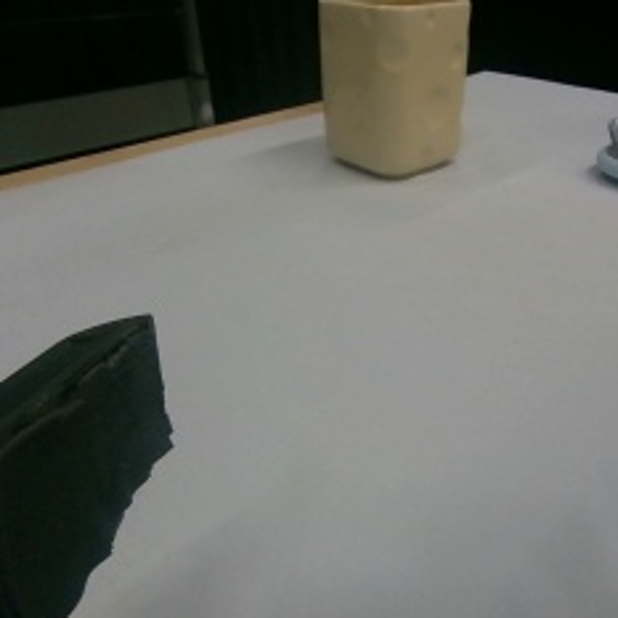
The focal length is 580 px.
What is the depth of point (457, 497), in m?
0.18
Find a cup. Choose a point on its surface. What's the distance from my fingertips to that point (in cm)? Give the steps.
Where the fingertips would meet: at (441, 356), depth ≈ 11.4 cm
Cup: at (393, 41), depth ≈ 36.0 cm
Ahead = object depth − fingertip depth = 36.0 − 11.4 = 24.6 cm
Right of the fingertips ≈ -0.9 cm
Down from the fingertips ≈ -18.2 cm
Total distance = √(ahead² + right² + down²) = √(24.6² + (-0.9)² + (-18.2)²) = 30.6 cm
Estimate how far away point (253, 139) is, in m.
0.50
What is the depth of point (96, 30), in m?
1.55
